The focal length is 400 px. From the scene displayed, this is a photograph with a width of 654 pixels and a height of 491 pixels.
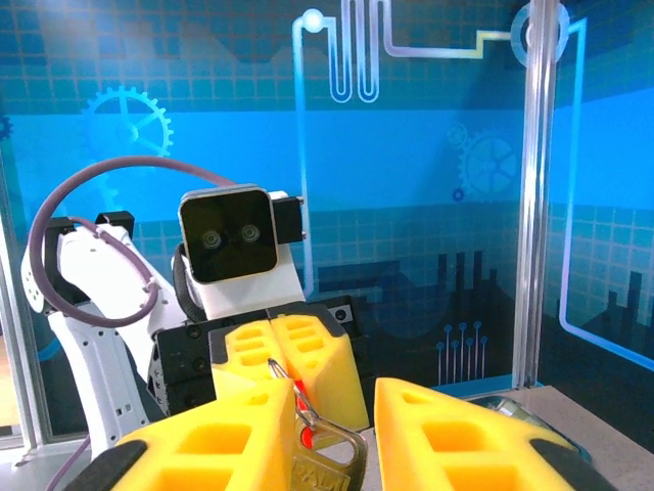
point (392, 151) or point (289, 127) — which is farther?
point (392, 151)

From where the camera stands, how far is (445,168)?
0.83 metres

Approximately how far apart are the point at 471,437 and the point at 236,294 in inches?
6.01

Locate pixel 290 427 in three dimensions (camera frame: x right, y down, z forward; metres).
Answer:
(-0.008, 0.039, 0.088)

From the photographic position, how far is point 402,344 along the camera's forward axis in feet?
2.88

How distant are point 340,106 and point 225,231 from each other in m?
0.64

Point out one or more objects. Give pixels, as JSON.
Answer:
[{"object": "key", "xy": [328, 453]}]

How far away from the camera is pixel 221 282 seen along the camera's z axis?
0.20 m

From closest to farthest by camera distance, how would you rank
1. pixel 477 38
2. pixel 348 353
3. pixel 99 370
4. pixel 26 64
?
pixel 348 353 → pixel 99 370 → pixel 26 64 → pixel 477 38

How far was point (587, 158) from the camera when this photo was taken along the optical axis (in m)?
0.75

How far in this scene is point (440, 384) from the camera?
0.92 meters

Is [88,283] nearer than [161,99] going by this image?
Yes

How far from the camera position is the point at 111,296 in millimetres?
375

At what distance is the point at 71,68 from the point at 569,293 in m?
1.02

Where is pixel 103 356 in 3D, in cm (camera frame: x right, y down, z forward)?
(-25.3, 12.0, 44.6)

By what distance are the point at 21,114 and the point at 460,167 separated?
2.653 feet

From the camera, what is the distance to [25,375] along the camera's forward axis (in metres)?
0.70

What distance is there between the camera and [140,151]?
0.70 metres
